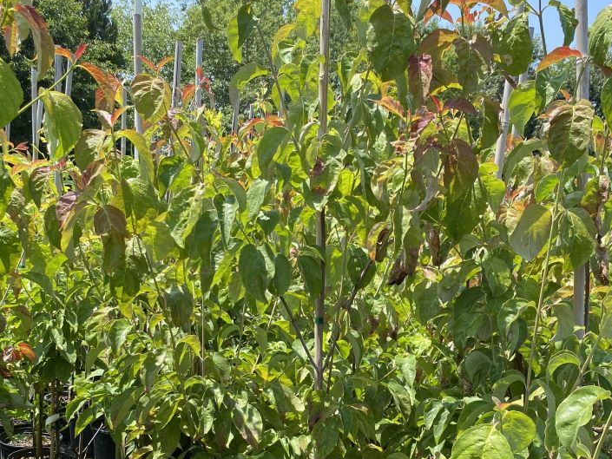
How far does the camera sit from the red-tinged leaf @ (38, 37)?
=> 1.37 m.
